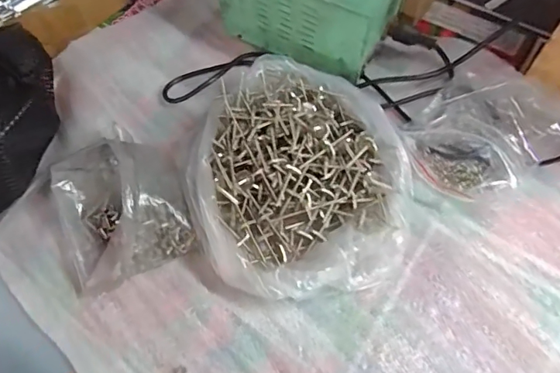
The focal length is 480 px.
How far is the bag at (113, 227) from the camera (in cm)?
37.8
